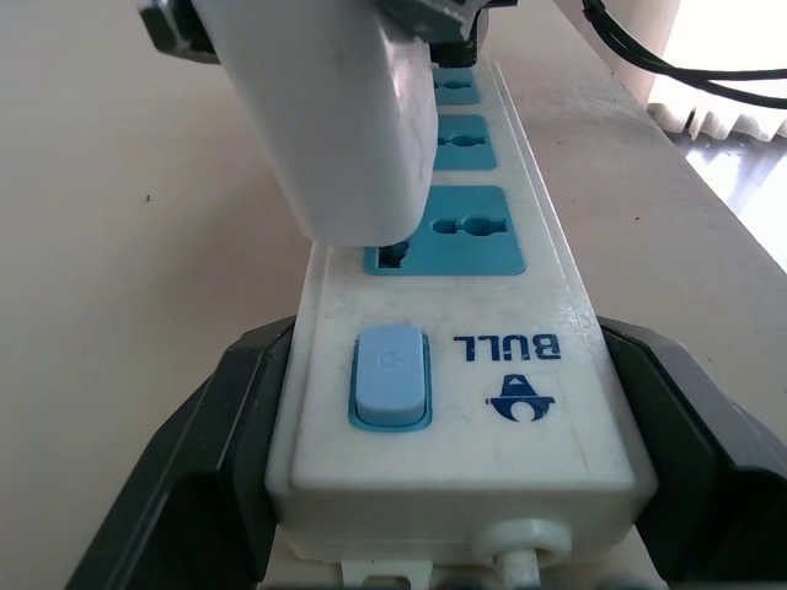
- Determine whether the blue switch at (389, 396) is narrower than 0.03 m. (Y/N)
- Y
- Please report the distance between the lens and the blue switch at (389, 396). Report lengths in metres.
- 0.074 m
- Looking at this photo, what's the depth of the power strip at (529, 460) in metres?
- 0.070 m
